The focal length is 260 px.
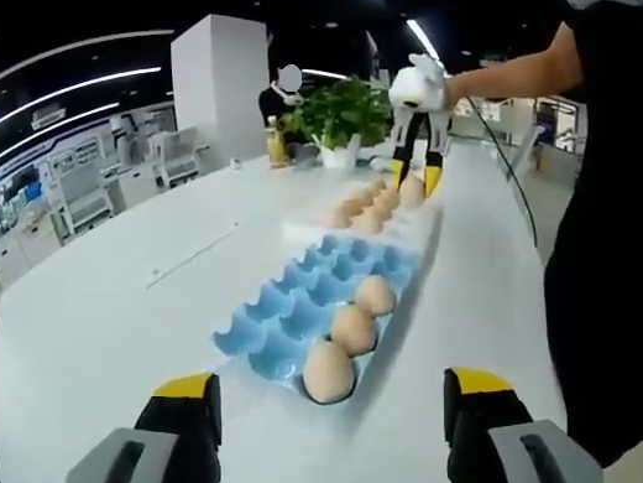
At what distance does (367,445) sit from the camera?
15.6 cm

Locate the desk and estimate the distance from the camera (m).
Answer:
[109,322], 0.279 m

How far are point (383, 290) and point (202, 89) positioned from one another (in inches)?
136.15

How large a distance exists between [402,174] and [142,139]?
347.8cm

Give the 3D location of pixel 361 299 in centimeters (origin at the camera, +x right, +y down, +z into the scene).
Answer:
(3.9, 5.6, 25.0)

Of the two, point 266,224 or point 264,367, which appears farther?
point 266,224

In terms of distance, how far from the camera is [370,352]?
20.8 centimetres

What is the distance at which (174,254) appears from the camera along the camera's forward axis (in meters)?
0.45

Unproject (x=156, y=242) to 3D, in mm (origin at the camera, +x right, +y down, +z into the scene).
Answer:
(-369, -2, 504)

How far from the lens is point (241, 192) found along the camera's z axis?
2.465ft

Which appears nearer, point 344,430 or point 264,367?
point 344,430

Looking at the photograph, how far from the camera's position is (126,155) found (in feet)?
8.00

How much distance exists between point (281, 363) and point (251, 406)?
50 millimetres

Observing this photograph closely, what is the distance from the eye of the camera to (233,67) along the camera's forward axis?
2676mm

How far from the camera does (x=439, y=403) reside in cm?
17.9

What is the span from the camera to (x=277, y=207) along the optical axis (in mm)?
611

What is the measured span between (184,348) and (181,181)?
2706 mm

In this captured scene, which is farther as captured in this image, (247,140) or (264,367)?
(247,140)
